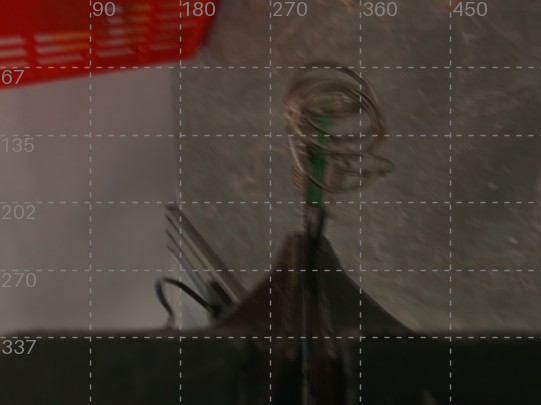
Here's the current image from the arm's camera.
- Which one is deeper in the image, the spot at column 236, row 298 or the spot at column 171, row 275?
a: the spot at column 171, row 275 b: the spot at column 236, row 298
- a
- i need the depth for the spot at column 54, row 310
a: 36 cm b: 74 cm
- b
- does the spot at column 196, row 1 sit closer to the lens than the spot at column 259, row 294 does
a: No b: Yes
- a
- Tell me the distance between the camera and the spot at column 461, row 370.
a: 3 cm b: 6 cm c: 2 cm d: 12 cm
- a
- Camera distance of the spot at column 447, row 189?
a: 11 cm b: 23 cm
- b
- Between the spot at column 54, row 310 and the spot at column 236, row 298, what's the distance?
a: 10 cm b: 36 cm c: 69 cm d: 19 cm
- b
